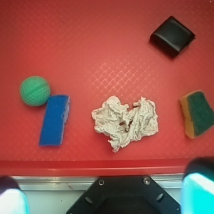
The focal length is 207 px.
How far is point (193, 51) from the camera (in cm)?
30.3
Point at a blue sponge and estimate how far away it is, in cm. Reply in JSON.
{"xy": [54, 119], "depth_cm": 27.3}
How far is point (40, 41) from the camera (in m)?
0.303
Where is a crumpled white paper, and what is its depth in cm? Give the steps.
Location: (125, 121)
Edge pixels: (97, 131), (154, 105)
Size in the image = √((154 - 97)² + (131 - 105)²) = 63 px
Actual size ≈ 8.7 cm
Depth = focal length × actual size / size in the image = 207 × 8.7 / 63 = 28.6 cm
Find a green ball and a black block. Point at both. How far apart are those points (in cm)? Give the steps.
Green ball: pixel (34, 90), depth ≈ 25.8 cm
Black block: pixel (172, 35), depth ≈ 28.5 cm
Gap across the image ≈ 19.8 cm
Depth gap = 28.5 - 25.8 = 2.7 cm
Distance = √(gap across the image² + depth gap²) = √(19.8² + 2.7²) = 20.0 cm
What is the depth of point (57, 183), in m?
0.282
